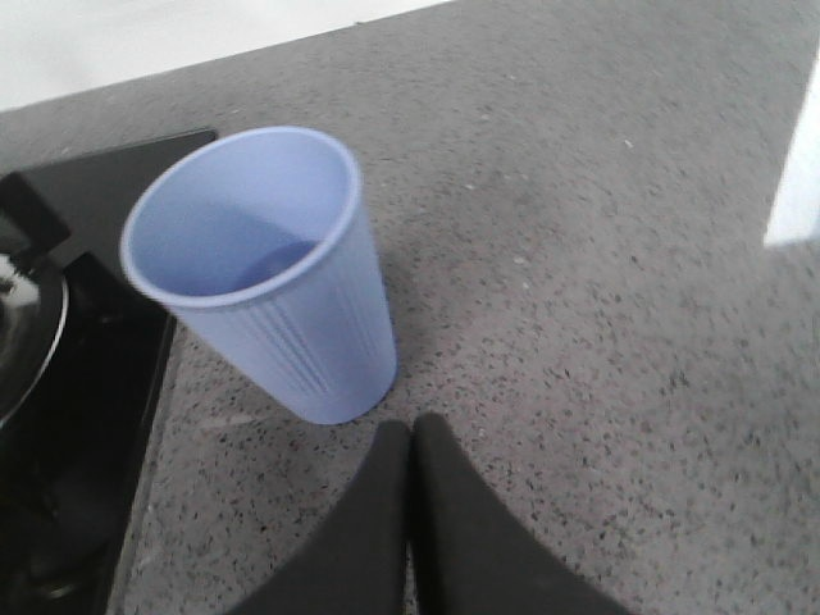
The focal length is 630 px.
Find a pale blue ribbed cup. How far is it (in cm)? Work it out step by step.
Position in the image: (249, 237)
Edge pixels: (174, 164), (392, 337)
Span in the image = √((392 - 174)² + (337 - 164)²) = 278 px
Physical span ≈ 10.6 cm
Distance from the camera = focal length · physical span / span in the image = 630 · 10.6 / 278 = 24.0 cm
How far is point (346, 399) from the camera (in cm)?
25.4
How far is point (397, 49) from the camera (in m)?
0.448
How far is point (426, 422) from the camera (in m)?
0.107
